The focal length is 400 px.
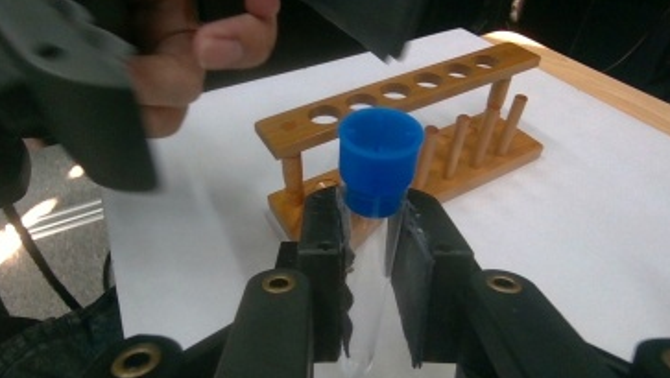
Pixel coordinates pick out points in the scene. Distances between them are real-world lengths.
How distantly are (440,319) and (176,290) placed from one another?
0.239m

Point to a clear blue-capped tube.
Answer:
[371,248]

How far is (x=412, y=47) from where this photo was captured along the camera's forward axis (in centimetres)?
54.1

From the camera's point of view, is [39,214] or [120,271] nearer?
[120,271]

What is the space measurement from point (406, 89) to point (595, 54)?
1390 millimetres

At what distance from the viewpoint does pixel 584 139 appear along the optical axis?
39.2cm

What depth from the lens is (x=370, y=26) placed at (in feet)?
0.356

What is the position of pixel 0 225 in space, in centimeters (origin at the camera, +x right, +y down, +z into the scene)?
(-101.6, 11.2, 118.4)

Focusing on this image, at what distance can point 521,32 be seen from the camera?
4.842 feet

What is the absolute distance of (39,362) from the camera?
10.95 inches

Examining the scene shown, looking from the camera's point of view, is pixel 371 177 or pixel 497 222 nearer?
pixel 371 177

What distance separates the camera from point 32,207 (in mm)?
1245

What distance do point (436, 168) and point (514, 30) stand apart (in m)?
1.398

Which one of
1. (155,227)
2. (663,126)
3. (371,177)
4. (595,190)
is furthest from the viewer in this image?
(663,126)

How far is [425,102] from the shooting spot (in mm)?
291

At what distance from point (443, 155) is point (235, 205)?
0.596 feet

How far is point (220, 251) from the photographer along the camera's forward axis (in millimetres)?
295

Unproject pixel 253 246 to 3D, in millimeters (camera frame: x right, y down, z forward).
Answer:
(-61, 43, 298)
